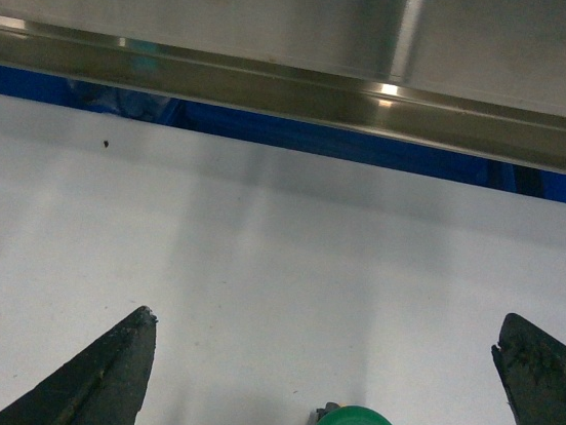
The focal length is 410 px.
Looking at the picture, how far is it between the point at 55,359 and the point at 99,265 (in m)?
0.060

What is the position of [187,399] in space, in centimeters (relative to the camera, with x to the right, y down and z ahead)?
(-5.2, 10.3, 22.0)

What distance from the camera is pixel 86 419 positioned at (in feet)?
0.228

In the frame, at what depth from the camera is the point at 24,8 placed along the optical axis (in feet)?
0.668

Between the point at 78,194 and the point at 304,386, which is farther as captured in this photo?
the point at 78,194

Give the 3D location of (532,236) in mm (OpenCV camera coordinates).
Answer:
(171, 17, 277)

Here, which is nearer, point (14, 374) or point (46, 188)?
point (14, 374)

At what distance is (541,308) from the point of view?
0.251 meters

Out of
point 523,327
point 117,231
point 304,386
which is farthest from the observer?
point 117,231

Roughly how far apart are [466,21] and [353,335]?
0.170 metres

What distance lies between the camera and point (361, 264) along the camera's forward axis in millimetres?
263

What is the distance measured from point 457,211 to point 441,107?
10.1 cm

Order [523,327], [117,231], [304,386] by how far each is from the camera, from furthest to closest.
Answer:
[117,231], [304,386], [523,327]

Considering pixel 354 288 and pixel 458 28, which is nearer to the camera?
pixel 458 28

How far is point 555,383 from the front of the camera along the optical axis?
0.076 meters

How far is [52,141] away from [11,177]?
0.125 ft

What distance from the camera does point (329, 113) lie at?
0.218m

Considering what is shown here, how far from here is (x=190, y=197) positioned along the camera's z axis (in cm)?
28.5

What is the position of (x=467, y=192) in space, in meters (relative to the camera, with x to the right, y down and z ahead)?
(0.132, -0.014, 0.293)

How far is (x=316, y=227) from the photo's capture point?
27.5cm

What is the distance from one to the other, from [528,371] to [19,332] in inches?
10.25

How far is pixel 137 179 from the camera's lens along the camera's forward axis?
0.292m

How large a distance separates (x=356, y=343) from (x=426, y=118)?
0.432 feet
